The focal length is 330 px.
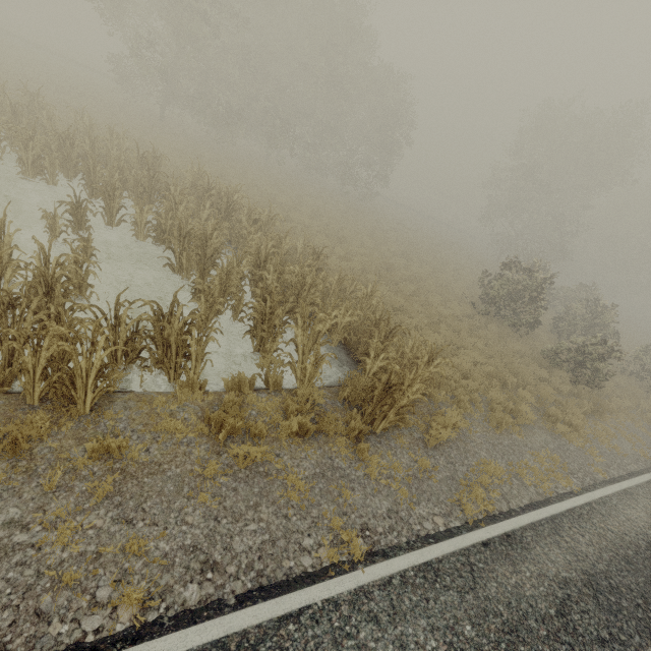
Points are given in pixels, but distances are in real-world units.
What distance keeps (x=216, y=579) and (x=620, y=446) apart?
14.0 metres

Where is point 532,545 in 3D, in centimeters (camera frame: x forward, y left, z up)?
(588, -374, -398)

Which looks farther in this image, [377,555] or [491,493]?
[491,493]

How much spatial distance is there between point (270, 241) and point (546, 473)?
32.1ft

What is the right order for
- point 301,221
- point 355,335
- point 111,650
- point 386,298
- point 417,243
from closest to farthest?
point 111,650 → point 355,335 → point 386,298 → point 301,221 → point 417,243

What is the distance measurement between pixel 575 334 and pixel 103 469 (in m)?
24.0

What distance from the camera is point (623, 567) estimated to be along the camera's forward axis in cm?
629

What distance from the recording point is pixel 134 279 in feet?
29.9

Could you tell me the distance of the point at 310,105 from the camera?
29656mm

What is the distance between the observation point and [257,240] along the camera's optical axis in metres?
10.3

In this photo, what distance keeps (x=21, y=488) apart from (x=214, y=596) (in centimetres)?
255

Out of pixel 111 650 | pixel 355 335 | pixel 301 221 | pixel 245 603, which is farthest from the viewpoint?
pixel 301 221

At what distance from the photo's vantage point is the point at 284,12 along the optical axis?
25.1 metres

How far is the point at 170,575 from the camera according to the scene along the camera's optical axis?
367 cm

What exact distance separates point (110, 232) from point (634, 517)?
16284mm

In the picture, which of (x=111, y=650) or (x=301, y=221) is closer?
(x=111, y=650)

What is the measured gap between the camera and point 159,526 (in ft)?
13.2

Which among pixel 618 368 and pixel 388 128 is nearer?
pixel 618 368

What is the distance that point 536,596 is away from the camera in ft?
16.5

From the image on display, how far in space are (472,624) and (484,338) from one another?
12.2 meters

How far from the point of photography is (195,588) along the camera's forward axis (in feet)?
12.0
